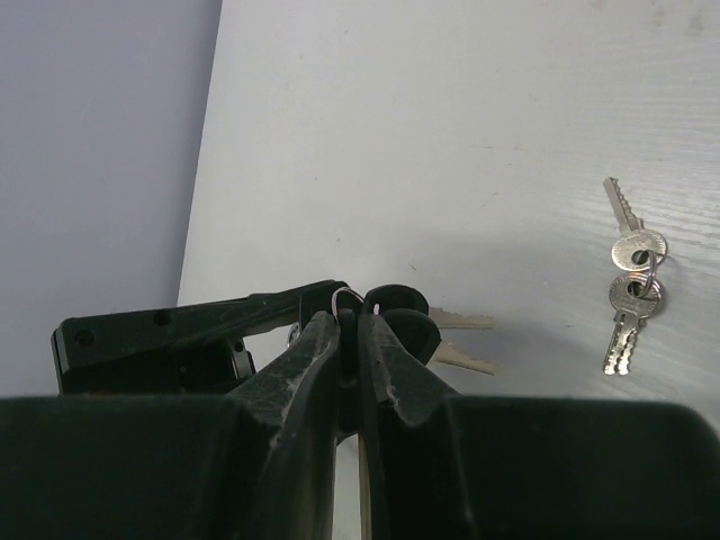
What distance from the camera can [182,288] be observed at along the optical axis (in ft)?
2.266

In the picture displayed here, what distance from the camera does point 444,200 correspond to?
27.3 centimetres

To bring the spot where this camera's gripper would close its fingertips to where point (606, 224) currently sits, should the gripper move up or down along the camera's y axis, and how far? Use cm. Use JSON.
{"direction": "up", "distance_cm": 3.7}

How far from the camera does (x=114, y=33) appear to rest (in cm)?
60.4

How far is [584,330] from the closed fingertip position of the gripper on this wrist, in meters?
0.118

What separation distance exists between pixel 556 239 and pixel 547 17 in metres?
0.116

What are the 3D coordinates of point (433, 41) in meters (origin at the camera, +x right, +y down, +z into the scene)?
(0.051, -0.149, 0.291)

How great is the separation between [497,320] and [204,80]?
0.635 metres

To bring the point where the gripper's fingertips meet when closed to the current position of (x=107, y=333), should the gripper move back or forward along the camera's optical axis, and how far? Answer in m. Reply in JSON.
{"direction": "forward", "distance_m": 0.043}

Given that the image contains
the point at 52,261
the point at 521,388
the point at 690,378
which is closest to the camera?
the point at 690,378

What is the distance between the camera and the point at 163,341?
0.198 meters

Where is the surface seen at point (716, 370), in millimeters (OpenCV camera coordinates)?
(133, 38, 161)

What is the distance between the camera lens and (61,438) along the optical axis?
0.031 metres

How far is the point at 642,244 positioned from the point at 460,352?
4.32 inches

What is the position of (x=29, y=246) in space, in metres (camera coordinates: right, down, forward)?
(-0.459, -0.027, 0.612)

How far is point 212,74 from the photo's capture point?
0.654 meters

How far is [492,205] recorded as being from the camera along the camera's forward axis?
0.245m

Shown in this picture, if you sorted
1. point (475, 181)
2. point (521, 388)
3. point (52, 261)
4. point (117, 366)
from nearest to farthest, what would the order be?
point (117, 366) < point (521, 388) < point (475, 181) < point (52, 261)

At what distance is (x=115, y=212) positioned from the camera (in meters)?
0.664

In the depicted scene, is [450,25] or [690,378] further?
[450,25]

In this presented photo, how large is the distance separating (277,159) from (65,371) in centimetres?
32.2

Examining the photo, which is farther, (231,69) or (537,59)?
(231,69)

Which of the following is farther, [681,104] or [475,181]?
[475,181]

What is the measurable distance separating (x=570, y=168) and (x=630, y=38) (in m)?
0.059

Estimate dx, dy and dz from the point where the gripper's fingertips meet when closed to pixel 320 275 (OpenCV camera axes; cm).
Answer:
(-2.9, -1.1, 23.1)

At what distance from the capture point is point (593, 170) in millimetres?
202

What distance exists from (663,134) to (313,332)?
0.168 meters
